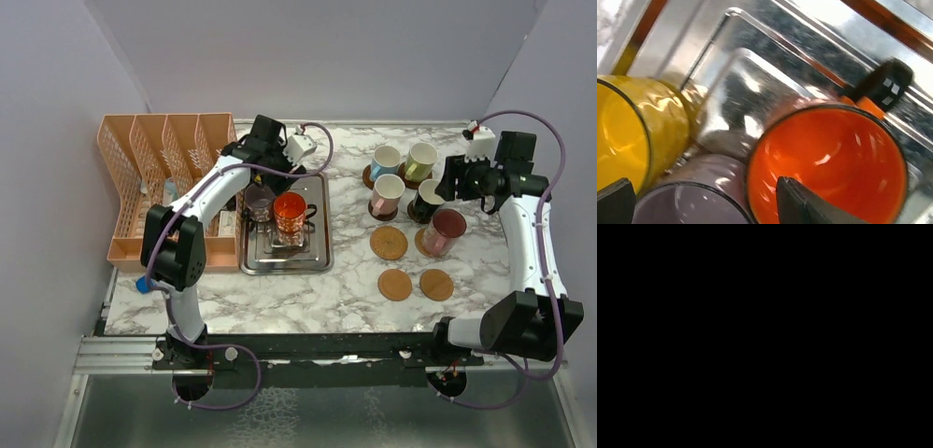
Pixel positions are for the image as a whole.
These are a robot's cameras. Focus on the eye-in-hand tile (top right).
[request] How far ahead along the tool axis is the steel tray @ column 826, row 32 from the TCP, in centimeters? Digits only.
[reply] 13.5
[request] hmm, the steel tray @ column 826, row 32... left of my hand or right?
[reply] right
